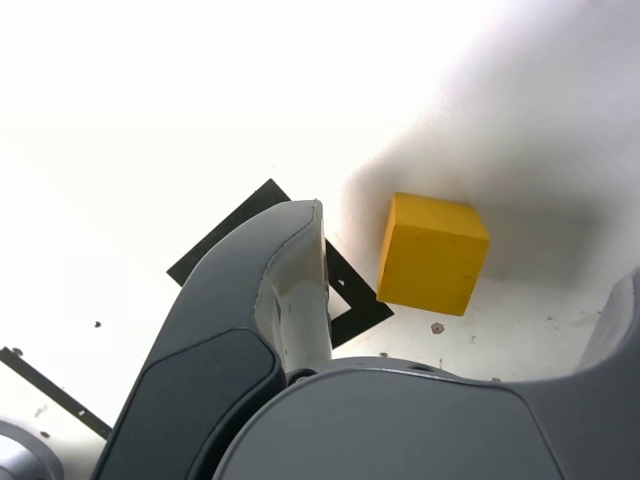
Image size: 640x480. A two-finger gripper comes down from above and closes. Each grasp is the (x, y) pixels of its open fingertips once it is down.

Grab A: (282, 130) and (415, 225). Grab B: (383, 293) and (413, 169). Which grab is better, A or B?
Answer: B

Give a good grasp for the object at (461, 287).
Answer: [[360, 196], [482, 287]]

